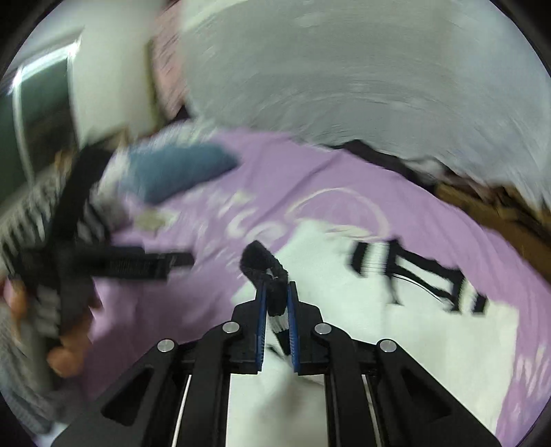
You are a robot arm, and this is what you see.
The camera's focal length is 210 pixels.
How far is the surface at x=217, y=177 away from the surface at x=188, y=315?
around 32.5 centimeters

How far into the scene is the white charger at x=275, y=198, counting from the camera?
not in the image

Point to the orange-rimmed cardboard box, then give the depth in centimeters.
no orange-rimmed cardboard box in this image

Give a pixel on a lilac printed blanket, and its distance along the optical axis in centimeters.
x=172, y=326, 18.9 centimeters

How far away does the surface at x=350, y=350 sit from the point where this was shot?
around 6.1 centimeters

